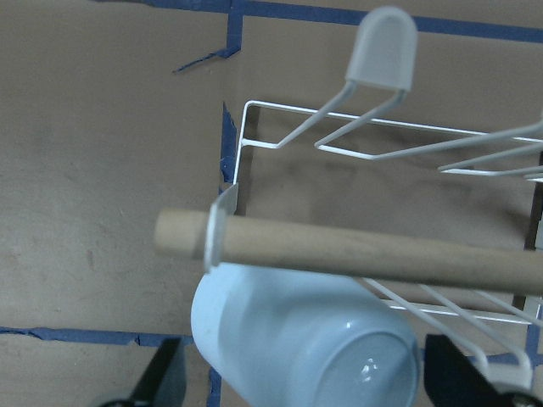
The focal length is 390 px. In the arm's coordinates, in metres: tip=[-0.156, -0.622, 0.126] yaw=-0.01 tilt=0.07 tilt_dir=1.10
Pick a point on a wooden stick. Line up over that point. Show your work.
Wooden stick: at (259, 242)
Going straight down, the gripper lands at: (303, 348)
Offset right in the picture ≈ -0.017 m
Offset up in the picture ≈ 0.051 m
Picture right, in the arm's axes = (cos(yaw), sin(yaw)) = (cos(-0.01), sin(-0.01)) = (1.000, -0.010)
Picture up, in the arm's axes = (-sin(yaw), cos(yaw)) = (0.010, 1.000)
Move = offset right * picture right + offset up * picture up = -0.017 * (1.000, -0.010) + 0.051 * (0.010, 1.000) = (-0.016, 0.051) m
Target = tip + move = (-0.156, -0.622) + (-0.016, 0.051) = (-0.172, -0.571) m
Distance to move = sqrt((-0.016)^2 + 0.051^2) = 0.053 m
Already lined up (within 0.02 m)? 0.053 >= 0.02, so no
